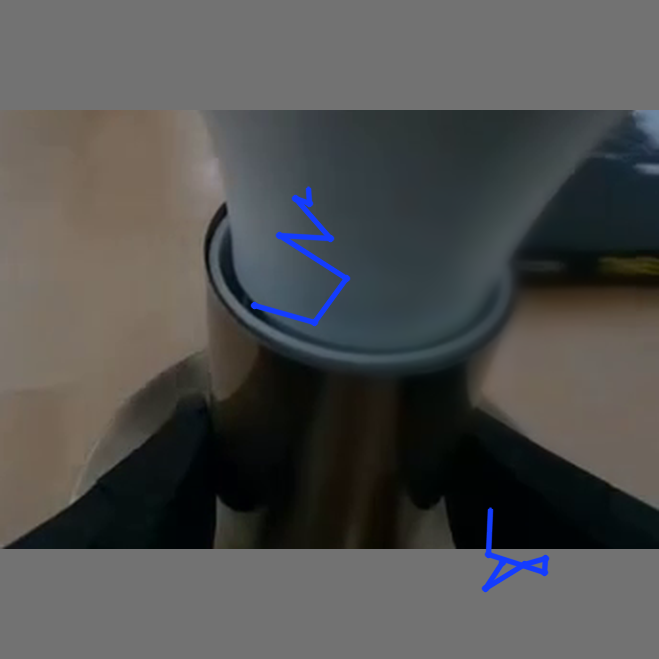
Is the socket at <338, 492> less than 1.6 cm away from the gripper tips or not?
No.

